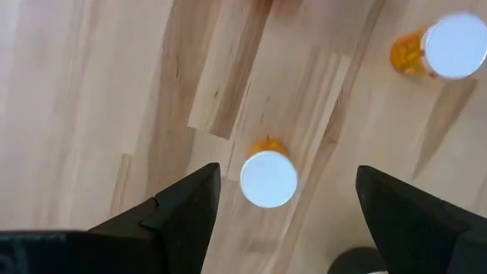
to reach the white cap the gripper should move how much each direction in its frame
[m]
Left 0.010 m, down 0.052 m and forward 0.090 m.

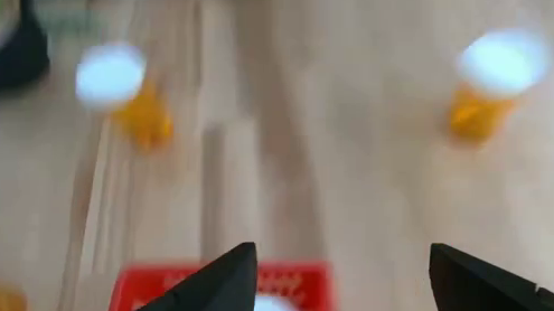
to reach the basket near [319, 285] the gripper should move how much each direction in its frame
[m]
Left 0.008 m, down 0.051 m and forward 0.058 m.

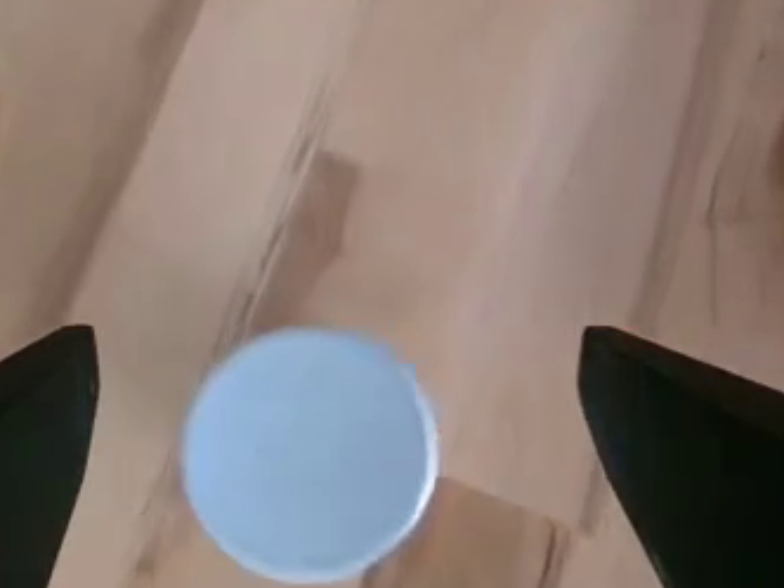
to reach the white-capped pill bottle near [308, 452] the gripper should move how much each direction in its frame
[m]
Left 0.006 m, down 0.012 m and back 0.006 m.

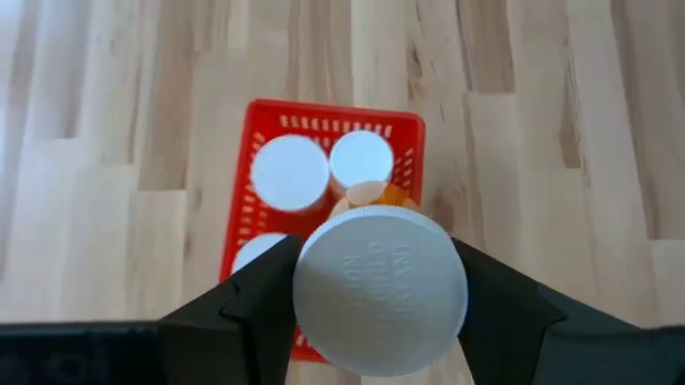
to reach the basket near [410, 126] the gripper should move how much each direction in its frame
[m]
Right 0.031 m, up 0.021 m and forward 0.126 m.

